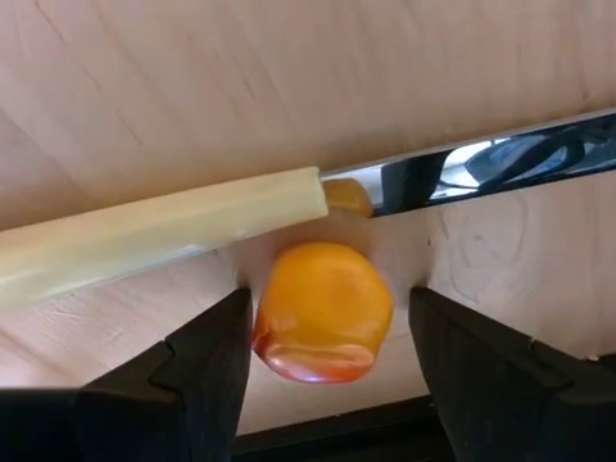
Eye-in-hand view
Q: Move the end effector until it points at the yellow stick at pixel x=98, y=250 — how far in each direction, sideways and vertical?
A: Needs 47 mm left and 25 mm up to point at the yellow stick at pixel x=98, y=250.
Q: How far is the tiny orange fruit at pixel x=321, y=312 from where the fingertips are?
A: Estimated at 23 mm.
